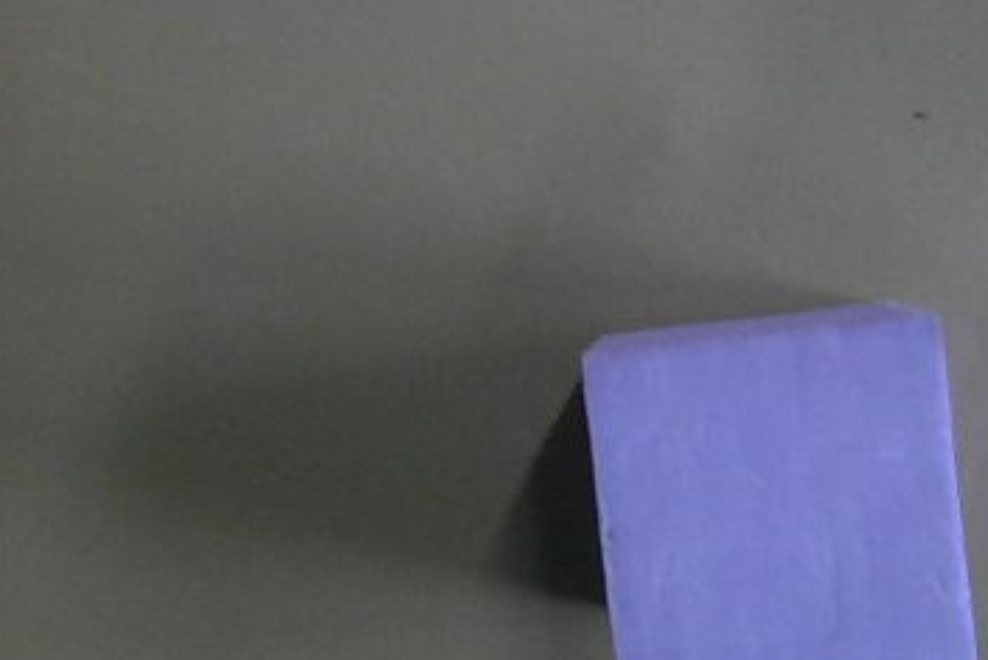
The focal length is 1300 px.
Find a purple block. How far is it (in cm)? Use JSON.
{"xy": [770, 453], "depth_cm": 21.3}
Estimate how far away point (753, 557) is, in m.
0.213
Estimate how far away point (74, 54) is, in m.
0.272
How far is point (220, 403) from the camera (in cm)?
27.6
